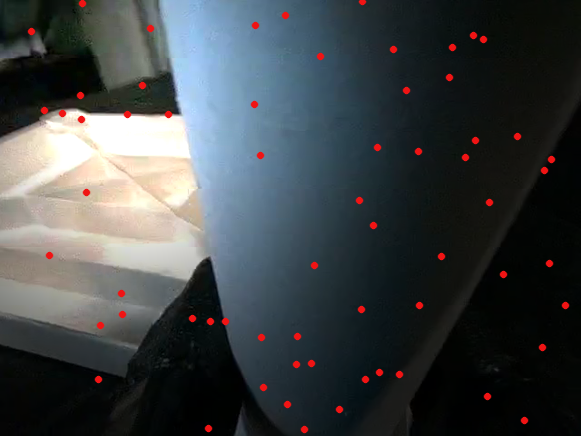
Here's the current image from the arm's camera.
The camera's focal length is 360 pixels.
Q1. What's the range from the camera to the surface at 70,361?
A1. 8.8 in

